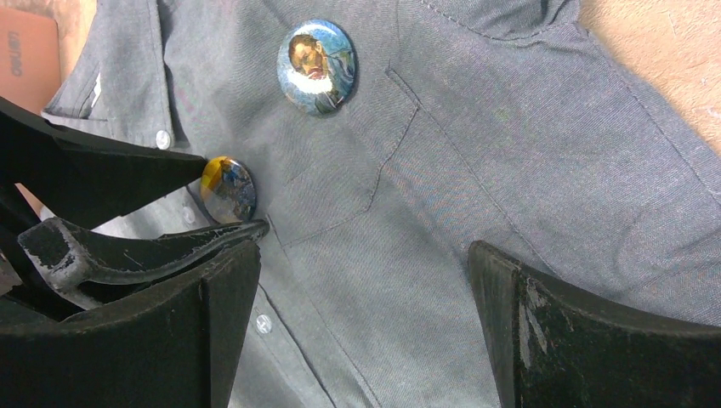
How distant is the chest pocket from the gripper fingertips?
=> Approx. 5.7 centimeters.
